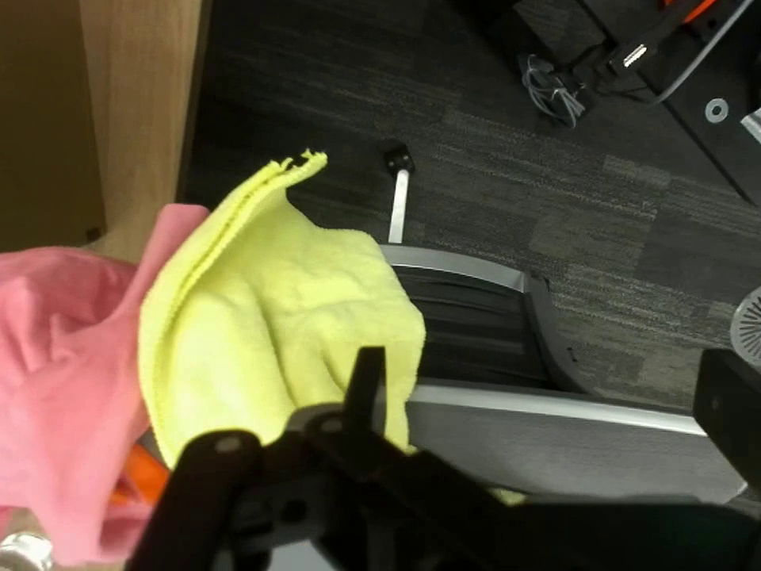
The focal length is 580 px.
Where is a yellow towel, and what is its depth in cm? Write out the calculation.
Location: (277, 294)
Opposite edges: (140, 317), (406, 296)
Size in the image = √((406 - 140)² + (317 - 296)²) = 267 px
True size ≈ 12.4 cm
Distance from the camera = focal length · true size / size in the image = 580 · 12.4 / 267 = 26.9 cm
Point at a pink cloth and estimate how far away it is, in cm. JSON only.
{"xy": [35, 413], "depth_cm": 23.1}
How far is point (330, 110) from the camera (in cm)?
124.2
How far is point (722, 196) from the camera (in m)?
1.335
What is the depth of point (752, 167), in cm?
102.6
